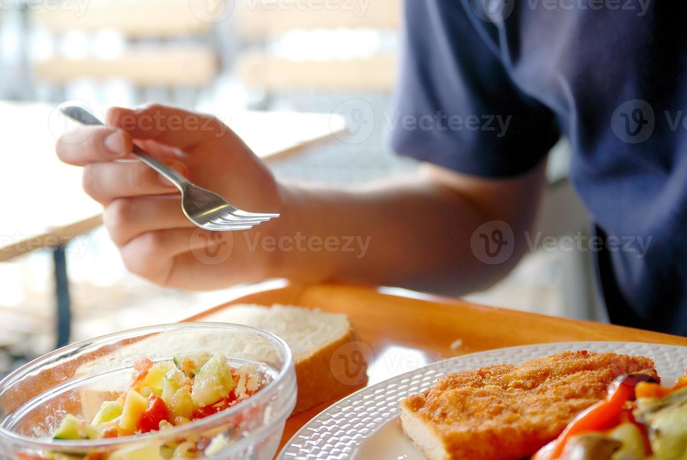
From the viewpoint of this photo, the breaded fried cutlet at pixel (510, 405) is 44.8 cm away.
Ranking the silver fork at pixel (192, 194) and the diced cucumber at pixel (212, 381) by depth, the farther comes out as the silver fork.
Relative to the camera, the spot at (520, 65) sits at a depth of 71.6 cm.
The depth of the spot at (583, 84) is 66.8 cm.
